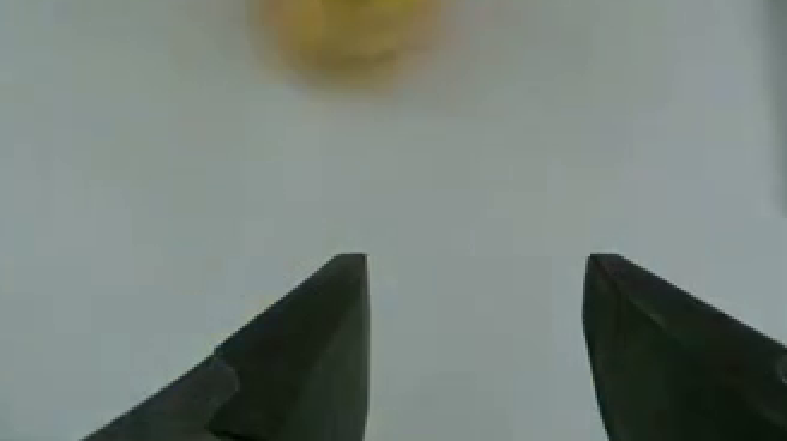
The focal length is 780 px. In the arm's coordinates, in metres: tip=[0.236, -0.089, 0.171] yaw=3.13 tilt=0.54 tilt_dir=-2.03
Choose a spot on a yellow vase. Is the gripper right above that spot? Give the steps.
Yellow vase: at (363, 41)
Where the gripper would land: (312, 278)
Gap right in the picture ≈ 0.016 m
Gap up in the picture ≈ 0.085 m
Picture right, in the arm's axes = (cos(yaw), sin(yaw)) = (cos(3.13), sin(3.13)) = (-1.000, 0.012)
Picture up, in the arm's axes = (-sin(yaw), cos(yaw)) = (-0.012, -1.000)
Move = gap right · picture right + gap up · picture up = 0.016 · (-1.000, 0.012) + 0.085 · (-0.012, -1.000) = (-0.017, -0.085) m
New position = tip + move = (0.236, -0.089) + (-0.017, -0.085) = (0.219, -0.174) m
Length of the move = √((-0.017)² + (-0.085)²) = 0.087 m
Lined up (within 0.02 m)? 0.087 ≥ 0.02, so no
